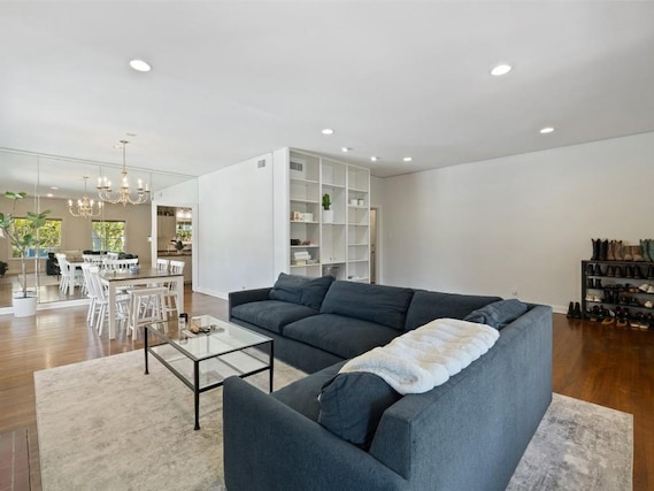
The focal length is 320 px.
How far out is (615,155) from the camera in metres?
4.82

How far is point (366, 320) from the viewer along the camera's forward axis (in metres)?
3.02

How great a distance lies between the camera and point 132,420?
225 cm

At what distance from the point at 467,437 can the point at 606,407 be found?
2.08 meters

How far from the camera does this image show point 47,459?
1873mm

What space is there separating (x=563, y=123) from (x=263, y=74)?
3.89 meters

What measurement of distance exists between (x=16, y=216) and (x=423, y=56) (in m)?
7.97

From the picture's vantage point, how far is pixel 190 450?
193cm

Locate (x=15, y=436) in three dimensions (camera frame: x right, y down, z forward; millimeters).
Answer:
(-2017, 1237, 2117)

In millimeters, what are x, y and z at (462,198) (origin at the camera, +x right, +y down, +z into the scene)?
(2788, -966, 6576)

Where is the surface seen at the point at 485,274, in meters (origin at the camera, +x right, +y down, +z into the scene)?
(3.12, 0.56, 6.29)

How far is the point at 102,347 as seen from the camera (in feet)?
12.1

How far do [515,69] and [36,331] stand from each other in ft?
20.8

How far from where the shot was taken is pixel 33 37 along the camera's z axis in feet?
7.97

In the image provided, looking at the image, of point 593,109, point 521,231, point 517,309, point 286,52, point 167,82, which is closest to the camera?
point 517,309

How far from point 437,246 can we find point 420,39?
202 inches

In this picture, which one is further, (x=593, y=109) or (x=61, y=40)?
(x=593, y=109)

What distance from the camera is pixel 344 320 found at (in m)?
3.04

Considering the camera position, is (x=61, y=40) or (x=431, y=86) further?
(x=431, y=86)

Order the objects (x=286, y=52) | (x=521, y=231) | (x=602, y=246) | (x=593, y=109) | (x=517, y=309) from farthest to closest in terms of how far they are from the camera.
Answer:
(x=521, y=231) > (x=602, y=246) > (x=593, y=109) > (x=286, y=52) > (x=517, y=309)

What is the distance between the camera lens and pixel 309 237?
6196 mm

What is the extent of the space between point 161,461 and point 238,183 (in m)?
5.33

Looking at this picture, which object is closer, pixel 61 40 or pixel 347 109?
pixel 61 40
